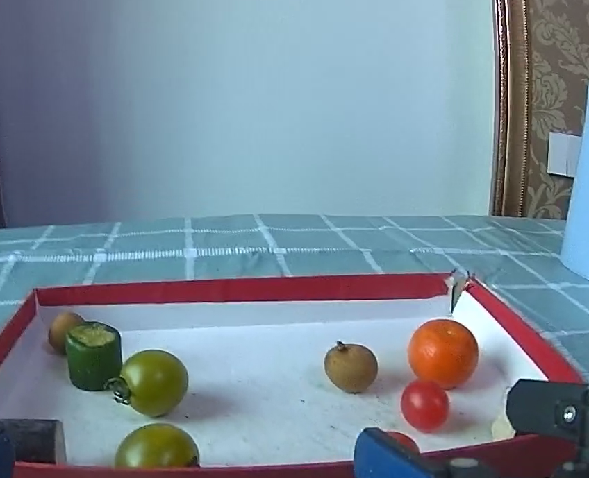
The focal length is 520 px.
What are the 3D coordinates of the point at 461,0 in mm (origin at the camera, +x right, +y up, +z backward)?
(399, 544, -1050)

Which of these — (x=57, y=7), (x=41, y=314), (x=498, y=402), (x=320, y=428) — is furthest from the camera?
(x=57, y=7)

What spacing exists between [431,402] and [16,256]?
42.3 centimetres

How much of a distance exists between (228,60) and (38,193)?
0.590 m

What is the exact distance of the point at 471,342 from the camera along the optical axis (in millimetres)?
291

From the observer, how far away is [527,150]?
1.022 meters

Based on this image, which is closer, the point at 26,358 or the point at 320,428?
the point at 320,428

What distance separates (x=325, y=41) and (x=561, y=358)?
3.208 feet

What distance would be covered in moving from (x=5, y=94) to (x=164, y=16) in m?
0.459

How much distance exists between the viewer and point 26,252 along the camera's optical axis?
1.569 feet

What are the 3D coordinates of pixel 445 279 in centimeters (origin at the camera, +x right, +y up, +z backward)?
(11.7, -2.8, -38.6)

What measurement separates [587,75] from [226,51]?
812 millimetres

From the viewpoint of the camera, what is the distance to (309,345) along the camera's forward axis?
13.11 inches

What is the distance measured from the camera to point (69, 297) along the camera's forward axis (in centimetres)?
33.0

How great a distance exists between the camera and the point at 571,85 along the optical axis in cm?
97.8

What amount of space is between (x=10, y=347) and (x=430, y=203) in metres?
1.039

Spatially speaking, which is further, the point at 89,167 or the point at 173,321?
the point at 89,167

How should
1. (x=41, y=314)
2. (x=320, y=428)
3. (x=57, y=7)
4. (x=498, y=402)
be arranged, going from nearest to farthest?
(x=320, y=428) → (x=498, y=402) → (x=41, y=314) → (x=57, y=7)

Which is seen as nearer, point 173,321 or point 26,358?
point 26,358

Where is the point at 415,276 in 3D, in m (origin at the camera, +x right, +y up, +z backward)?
(0.091, -0.026, -0.381)

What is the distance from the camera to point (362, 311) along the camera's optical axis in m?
0.371

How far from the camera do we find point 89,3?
1.089m

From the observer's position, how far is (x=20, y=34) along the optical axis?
1.105 metres
